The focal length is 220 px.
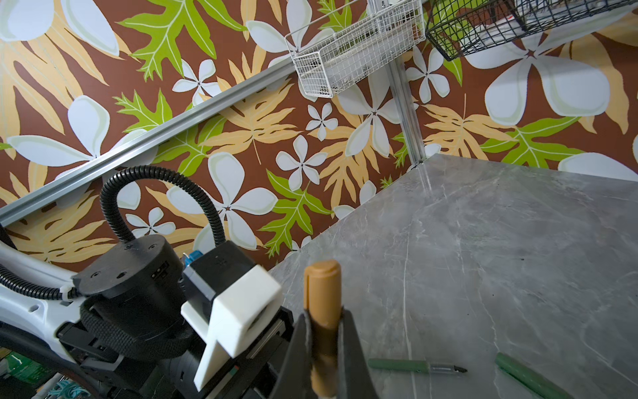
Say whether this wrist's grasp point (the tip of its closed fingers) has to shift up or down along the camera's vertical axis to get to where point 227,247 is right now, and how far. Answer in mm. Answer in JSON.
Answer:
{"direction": "up", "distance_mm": 24}

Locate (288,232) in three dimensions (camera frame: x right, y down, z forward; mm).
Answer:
(-92, 96, 684)

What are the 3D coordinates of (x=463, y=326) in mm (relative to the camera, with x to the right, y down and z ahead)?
(200, 165, 309)

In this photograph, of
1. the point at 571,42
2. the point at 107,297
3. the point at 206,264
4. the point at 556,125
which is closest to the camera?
the point at 206,264

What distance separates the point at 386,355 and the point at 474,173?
45.8 cm

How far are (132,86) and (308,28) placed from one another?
0.42 meters

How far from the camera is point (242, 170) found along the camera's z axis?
1.929 ft

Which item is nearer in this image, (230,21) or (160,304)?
(160,304)

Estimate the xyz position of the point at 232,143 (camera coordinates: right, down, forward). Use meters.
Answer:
(-0.217, -0.130, 0.562)

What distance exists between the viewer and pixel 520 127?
0.47 meters

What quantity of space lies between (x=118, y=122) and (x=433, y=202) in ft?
2.35

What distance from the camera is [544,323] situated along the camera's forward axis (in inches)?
10.75

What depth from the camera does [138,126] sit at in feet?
1.59

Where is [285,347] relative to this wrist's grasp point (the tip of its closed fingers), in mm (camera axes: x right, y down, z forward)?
(-23, 51, 68)

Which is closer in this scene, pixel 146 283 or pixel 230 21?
pixel 146 283

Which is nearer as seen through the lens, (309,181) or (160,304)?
(160,304)

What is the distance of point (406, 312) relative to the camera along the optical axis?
36.0cm

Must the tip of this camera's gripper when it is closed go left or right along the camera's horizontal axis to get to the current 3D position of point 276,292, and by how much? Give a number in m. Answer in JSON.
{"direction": "left", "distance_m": 0.021}

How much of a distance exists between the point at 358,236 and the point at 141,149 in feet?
1.70

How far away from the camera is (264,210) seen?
638 millimetres

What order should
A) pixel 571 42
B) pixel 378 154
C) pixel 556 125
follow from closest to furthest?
pixel 571 42, pixel 556 125, pixel 378 154

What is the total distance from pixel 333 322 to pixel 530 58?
0.56 metres

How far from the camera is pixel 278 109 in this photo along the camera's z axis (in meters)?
0.58

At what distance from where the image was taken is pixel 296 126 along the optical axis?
611 millimetres

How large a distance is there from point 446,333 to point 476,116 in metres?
0.47

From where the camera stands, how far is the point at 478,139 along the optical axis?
56.5 centimetres

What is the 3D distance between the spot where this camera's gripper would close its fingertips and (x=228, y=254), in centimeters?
6.5
